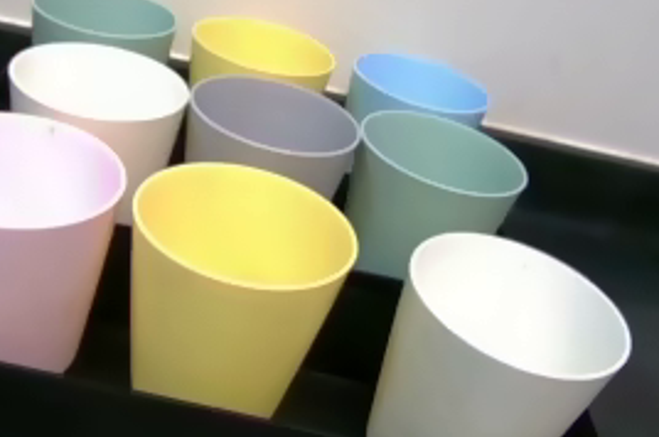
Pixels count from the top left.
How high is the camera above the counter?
Approximately 0.22 meters.
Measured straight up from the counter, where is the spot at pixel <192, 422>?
Approximately 0.03 meters.
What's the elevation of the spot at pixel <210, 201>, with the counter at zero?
Approximately 0.08 meters.
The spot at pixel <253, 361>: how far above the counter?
Approximately 0.05 meters.
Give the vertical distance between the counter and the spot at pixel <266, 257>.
Approximately 0.06 meters.
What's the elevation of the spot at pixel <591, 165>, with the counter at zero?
Approximately 0.05 meters.
